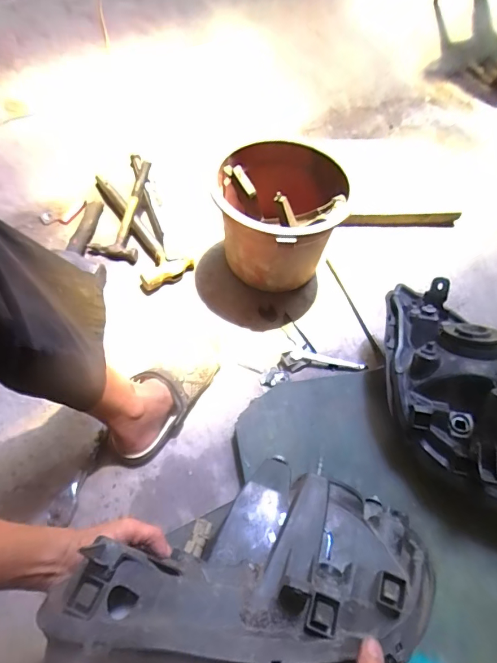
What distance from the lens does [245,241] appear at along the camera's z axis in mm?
767

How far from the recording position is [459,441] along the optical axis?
0.600 meters

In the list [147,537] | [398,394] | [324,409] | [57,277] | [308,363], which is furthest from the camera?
[308,363]

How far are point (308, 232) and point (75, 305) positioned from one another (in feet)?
1.276

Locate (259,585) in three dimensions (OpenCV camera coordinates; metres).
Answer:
(0.010, 0.222, 0.359)

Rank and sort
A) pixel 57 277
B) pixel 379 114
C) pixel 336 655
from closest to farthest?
pixel 336 655 → pixel 57 277 → pixel 379 114

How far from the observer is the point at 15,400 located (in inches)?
28.20

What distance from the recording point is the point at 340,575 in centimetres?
40.2

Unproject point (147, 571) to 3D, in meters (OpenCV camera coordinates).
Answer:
(-0.089, 0.212, 0.362)

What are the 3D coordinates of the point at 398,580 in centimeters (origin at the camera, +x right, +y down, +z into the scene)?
(14.1, 23.3, 38.5)

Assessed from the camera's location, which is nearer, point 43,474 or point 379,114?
point 43,474

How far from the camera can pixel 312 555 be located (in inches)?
14.77

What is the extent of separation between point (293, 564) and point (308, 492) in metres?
0.067

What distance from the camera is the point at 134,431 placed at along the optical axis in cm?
62.8

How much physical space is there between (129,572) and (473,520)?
506 mm

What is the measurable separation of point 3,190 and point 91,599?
0.948 meters

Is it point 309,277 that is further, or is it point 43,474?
point 309,277

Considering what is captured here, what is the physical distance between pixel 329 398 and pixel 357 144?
33.61 inches

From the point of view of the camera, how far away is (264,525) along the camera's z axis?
0.442 meters

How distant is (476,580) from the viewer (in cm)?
57.9

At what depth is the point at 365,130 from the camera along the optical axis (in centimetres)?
124.8

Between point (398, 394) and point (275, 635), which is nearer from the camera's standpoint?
point (275, 635)

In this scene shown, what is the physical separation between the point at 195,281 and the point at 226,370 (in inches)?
8.98
